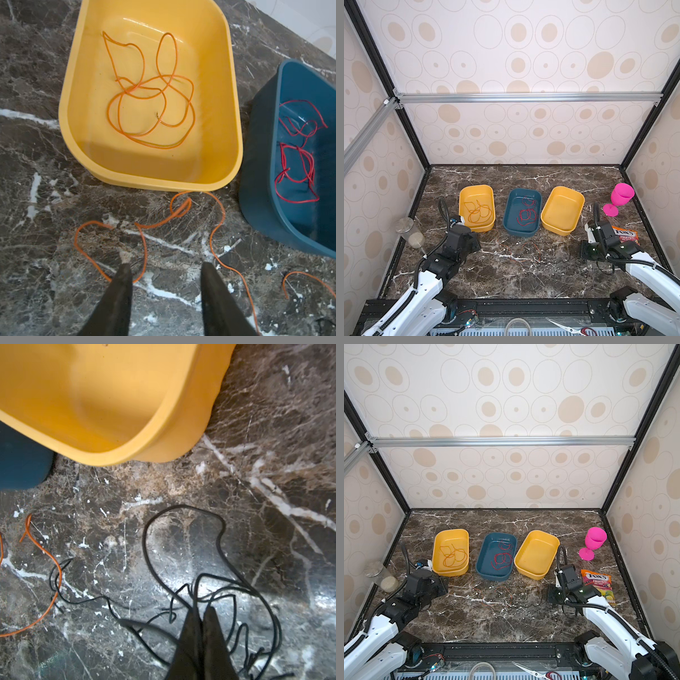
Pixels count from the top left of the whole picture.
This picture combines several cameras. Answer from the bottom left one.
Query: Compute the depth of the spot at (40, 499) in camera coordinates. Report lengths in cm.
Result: Approximately 23.5 cm.
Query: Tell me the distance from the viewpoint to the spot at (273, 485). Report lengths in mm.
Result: 114 mm from the camera.
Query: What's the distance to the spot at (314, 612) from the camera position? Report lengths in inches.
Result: 4.2 in from the camera.
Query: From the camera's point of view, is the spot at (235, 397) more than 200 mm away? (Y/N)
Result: N
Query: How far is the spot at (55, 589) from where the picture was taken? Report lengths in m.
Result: It's about 0.234 m away.
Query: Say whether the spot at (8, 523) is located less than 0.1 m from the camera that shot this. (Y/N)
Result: N
